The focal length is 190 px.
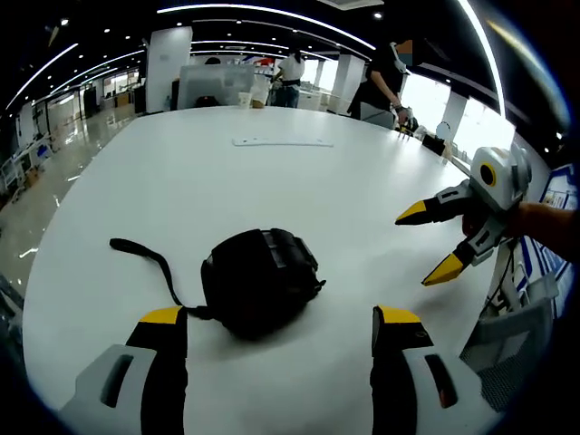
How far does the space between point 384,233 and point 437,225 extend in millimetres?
193

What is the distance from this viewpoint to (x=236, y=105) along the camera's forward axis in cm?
89.5

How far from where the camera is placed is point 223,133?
501mm

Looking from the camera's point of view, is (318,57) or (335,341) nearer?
(335,341)

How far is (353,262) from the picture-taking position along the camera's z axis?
0.23 metres

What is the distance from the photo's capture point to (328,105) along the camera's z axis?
511.2cm

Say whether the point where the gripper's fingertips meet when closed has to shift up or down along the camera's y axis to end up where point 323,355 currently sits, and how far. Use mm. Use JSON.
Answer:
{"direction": "down", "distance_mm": 65}

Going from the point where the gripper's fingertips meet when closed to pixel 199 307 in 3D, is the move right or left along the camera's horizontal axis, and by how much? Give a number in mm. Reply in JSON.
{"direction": "left", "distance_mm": 83}

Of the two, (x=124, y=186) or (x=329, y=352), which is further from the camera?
(x=124, y=186)

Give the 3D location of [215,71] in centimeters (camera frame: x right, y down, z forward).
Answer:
(-39.6, -83.8, 77.3)

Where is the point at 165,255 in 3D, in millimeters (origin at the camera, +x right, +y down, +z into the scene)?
(-142, 41, 191)

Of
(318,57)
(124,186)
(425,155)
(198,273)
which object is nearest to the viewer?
(198,273)

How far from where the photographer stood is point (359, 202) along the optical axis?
0.34 m

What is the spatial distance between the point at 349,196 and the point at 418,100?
6151 mm

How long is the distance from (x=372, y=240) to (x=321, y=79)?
6.88 m

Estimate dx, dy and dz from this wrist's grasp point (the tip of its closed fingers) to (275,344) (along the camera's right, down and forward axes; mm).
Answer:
(-13, 53, 30)

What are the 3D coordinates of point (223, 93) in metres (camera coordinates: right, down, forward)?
(-0.348, -0.706, 0.853)

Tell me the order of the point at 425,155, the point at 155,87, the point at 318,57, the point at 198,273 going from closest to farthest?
the point at 198,273, the point at 425,155, the point at 155,87, the point at 318,57

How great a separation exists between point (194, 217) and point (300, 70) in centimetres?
295.8

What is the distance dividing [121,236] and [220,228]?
0.15m

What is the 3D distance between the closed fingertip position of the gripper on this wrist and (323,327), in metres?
0.07

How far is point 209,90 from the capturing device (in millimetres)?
818

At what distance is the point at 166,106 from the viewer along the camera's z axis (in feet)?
10.48

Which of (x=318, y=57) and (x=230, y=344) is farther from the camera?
(x=318, y=57)

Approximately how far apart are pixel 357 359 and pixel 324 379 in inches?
1.51

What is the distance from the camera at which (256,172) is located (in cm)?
35.1

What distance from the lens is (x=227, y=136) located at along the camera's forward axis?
48.5cm
